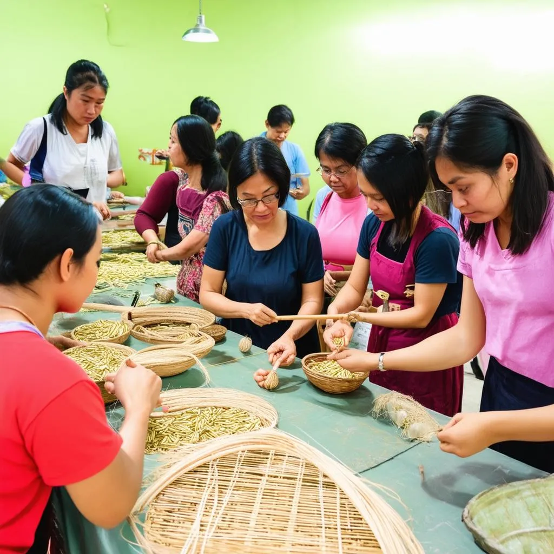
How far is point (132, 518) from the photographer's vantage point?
119cm

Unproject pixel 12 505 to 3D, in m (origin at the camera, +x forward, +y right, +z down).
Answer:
(1.07, -0.55, 0.47)

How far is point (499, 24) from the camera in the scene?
17.4 feet

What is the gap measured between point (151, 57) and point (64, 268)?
7430 millimetres

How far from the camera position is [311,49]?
7.21 meters

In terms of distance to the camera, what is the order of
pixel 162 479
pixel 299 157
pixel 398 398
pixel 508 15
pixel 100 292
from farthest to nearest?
pixel 299 157 > pixel 508 15 > pixel 100 292 > pixel 398 398 > pixel 162 479

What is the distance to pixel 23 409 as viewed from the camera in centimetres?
97

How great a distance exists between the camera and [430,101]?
6.02 meters

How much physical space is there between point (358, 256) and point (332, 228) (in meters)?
0.75

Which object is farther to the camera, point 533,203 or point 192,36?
point 192,36

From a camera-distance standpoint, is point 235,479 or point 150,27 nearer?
point 235,479

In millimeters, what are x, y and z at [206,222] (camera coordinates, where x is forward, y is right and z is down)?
(3045, -419, -326)

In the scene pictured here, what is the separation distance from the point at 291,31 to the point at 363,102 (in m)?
1.67

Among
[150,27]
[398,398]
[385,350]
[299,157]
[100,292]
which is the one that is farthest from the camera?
[150,27]

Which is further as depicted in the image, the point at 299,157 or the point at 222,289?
the point at 299,157

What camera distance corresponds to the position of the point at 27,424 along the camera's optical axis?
97 centimetres

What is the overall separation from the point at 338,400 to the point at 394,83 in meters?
5.48

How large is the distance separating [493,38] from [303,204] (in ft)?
11.0

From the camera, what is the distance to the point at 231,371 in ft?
6.77

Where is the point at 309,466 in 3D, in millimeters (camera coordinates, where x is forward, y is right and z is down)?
(1406, 88, 519)

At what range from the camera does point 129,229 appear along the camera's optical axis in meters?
5.23

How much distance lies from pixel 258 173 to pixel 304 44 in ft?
18.9

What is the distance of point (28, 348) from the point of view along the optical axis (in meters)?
1.02
